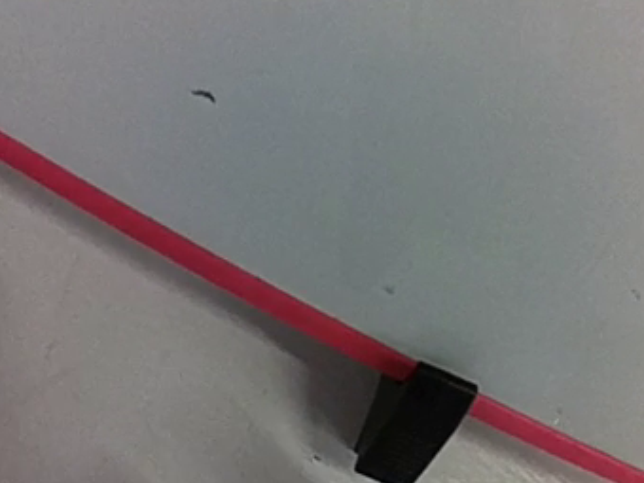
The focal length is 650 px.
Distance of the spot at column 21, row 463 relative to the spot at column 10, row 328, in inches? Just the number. 1.3
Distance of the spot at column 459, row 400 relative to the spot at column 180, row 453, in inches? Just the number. 2.6
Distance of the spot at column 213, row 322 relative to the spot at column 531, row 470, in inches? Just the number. 3.7
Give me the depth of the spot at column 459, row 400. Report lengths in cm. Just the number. 12.6
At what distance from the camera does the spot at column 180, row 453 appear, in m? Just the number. 0.146
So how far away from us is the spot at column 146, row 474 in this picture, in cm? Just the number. 14.2
